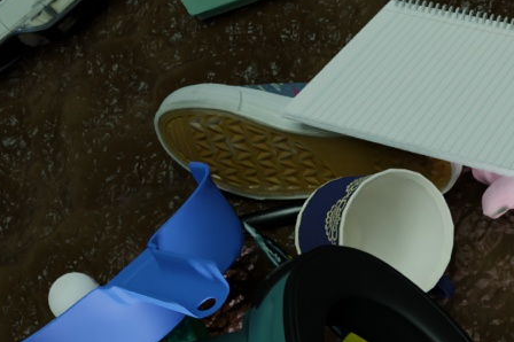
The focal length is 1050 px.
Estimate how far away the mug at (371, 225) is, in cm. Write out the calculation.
Endpoints: (302, 205), (453, 251)
Physical span ≈ 10.8 cm
Span in pixels = √((453 − 302)² + (251 − 205)²) = 158 px
Distance from the camera = focal length × physical span ÷ span in pixels = 1050 × 10.8 ÷ 158 = 71.8 cm
